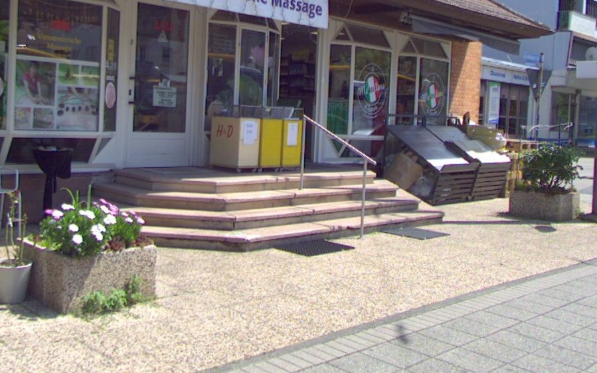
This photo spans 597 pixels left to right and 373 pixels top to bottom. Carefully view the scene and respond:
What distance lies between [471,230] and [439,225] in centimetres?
42

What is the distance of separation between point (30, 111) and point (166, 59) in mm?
2985

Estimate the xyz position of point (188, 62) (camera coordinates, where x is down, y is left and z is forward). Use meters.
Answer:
(-1.60, 1.48, 8.70)

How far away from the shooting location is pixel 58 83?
278 inches

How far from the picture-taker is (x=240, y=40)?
8936mm

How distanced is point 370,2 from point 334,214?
14.4 ft

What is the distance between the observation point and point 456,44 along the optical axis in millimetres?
13873

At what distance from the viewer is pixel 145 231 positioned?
21.4 ft

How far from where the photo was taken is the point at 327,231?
7.58m

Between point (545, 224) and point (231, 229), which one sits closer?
point (231, 229)

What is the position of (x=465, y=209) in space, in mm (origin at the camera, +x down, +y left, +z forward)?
(319, -2541, 10764)

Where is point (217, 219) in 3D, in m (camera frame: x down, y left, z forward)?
(0.33, 0.85, 6.88)

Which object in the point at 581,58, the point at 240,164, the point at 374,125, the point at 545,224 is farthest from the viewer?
the point at 581,58

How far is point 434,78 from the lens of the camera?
14.0 metres

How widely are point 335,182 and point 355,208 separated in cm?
75

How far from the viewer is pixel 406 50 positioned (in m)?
15.2

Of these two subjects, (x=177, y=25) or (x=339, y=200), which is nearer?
(x=339, y=200)

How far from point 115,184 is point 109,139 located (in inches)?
22.3

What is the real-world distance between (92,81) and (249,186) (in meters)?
2.19

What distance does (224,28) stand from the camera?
29.3 feet

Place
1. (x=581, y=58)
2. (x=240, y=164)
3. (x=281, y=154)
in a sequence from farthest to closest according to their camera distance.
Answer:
(x=581, y=58) > (x=281, y=154) > (x=240, y=164)

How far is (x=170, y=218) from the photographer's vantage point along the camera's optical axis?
6.88 meters

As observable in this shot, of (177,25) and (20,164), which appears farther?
(177,25)
